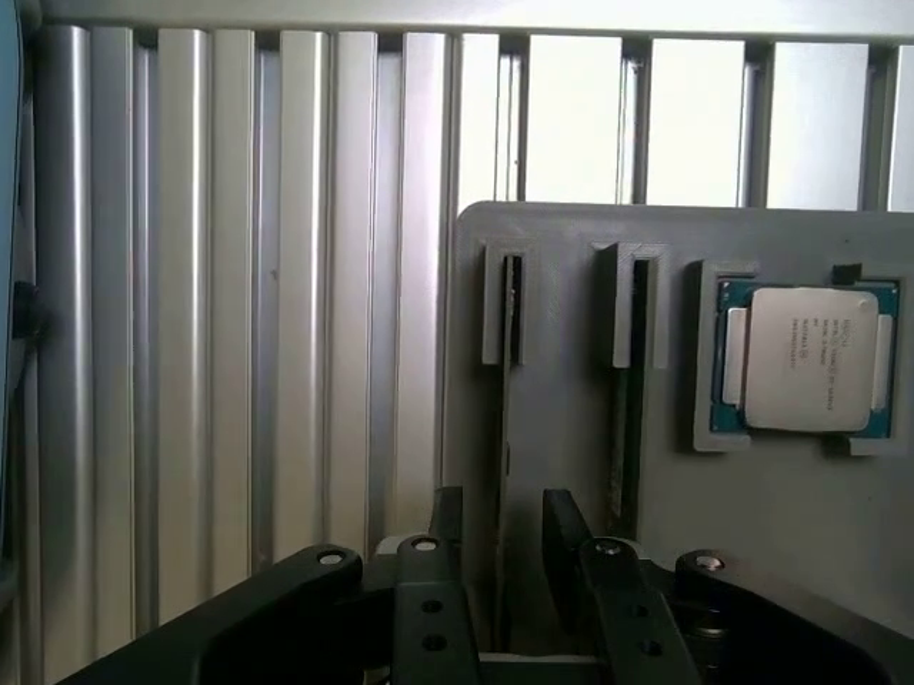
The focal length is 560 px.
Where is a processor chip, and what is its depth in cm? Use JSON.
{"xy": [810, 364], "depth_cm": 16.3}
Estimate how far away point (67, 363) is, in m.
0.188
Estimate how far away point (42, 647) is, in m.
0.193
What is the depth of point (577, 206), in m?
0.177
